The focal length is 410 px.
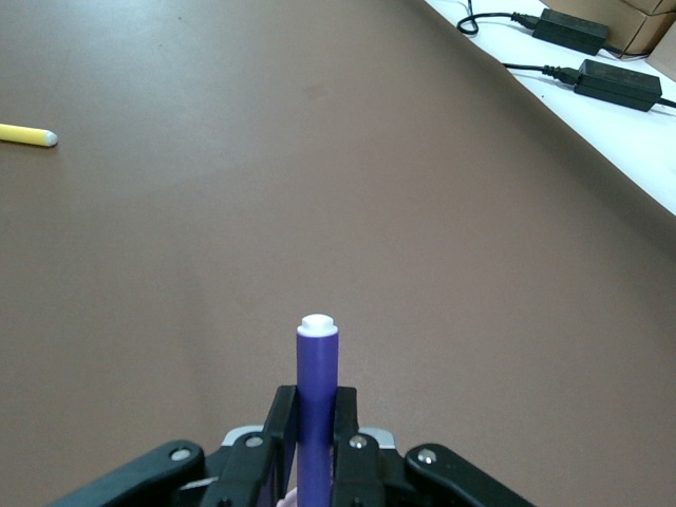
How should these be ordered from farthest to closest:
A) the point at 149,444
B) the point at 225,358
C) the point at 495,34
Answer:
the point at 495,34, the point at 225,358, the point at 149,444

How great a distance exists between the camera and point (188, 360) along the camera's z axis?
1.024 feet

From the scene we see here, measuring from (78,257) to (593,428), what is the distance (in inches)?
17.41

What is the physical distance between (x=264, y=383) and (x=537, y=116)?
470mm

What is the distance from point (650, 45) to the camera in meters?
0.641

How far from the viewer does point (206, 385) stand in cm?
30.3

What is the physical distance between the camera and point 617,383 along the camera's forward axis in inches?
13.00

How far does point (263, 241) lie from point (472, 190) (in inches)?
9.02

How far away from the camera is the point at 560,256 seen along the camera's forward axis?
0.399 meters

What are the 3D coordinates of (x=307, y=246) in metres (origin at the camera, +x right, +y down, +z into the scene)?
(-0.031, -0.011, 0.380)

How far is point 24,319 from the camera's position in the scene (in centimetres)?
31.9

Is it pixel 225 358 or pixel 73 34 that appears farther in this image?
pixel 73 34

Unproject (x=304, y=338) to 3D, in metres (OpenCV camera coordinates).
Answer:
(-0.013, 0.029, 0.146)

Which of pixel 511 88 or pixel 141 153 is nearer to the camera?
pixel 141 153

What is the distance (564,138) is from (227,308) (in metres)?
0.448

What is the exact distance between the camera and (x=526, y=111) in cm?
52.9

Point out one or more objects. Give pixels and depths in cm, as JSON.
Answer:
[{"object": "purple pen", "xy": [316, 408], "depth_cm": 14.9}]

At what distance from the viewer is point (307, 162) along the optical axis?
442mm
